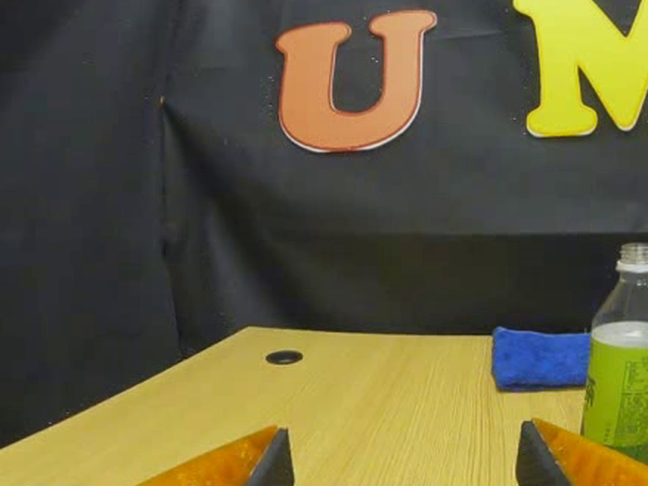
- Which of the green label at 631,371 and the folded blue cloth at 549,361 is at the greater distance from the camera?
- The folded blue cloth is deeper.
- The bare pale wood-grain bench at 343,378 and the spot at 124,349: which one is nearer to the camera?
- The bare pale wood-grain bench at 343,378 sits closer.
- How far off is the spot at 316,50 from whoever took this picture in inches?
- Roughly 29.7 inches from the viewpoint.
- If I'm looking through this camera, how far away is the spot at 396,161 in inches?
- It's about 26.7 inches away.
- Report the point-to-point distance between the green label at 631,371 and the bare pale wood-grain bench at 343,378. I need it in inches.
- roughly 13.8 inches
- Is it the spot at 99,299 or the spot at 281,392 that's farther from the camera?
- Probably the spot at 99,299.
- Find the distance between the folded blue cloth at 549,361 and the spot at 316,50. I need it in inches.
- Roughly 25.9 inches.
